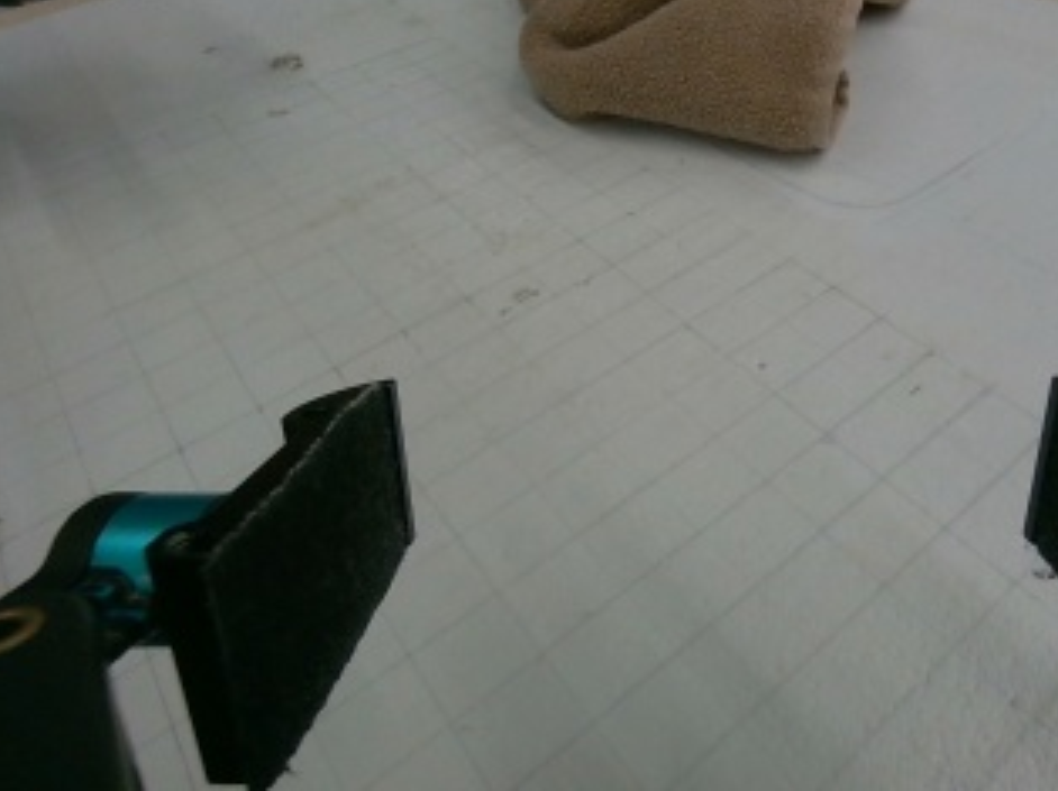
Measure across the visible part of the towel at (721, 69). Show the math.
True size ~ 13.5 cm
Edges: (523, 69), (844, 69)
Size in pixels = 844 - 523 = 321 px
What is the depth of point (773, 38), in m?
0.27
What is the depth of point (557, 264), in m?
0.26
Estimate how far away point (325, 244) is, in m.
0.27
